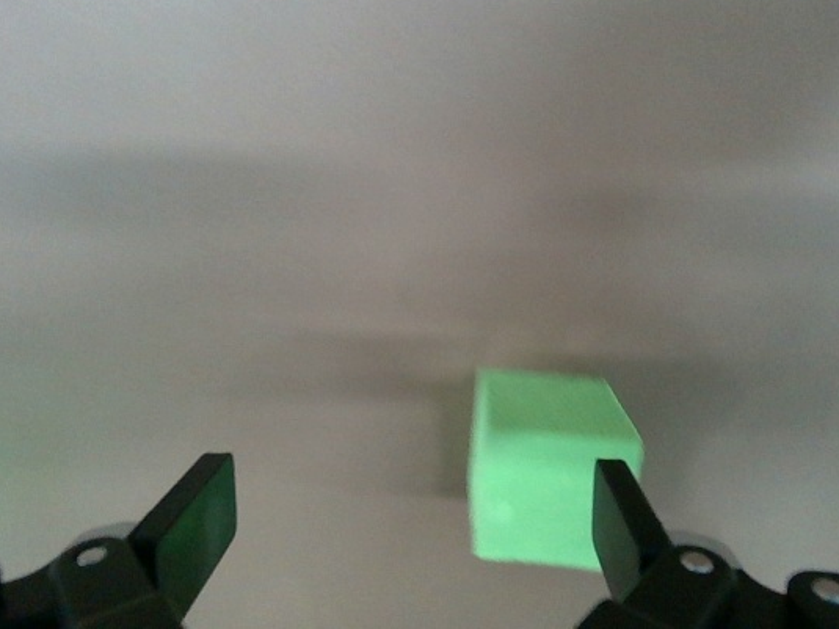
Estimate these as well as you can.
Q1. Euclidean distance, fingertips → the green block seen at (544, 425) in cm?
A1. 8.2 cm.

